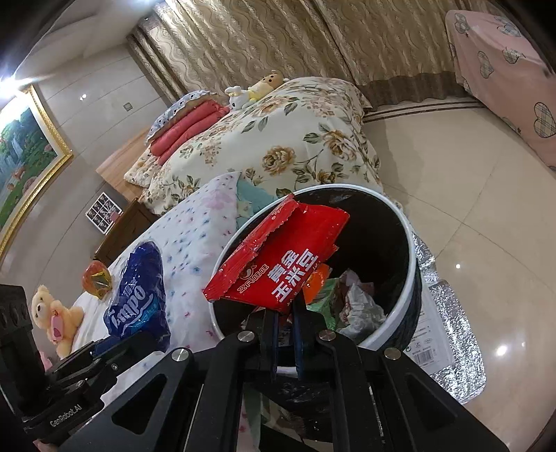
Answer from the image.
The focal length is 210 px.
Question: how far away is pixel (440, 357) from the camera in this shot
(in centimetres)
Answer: 22.3 cm

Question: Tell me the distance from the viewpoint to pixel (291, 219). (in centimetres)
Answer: 10.9 cm

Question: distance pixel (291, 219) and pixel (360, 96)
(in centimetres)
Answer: 159.0 cm

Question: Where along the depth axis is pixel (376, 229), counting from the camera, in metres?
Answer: 0.208 m

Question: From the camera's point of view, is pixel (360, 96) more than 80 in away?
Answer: no

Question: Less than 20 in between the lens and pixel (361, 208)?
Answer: yes

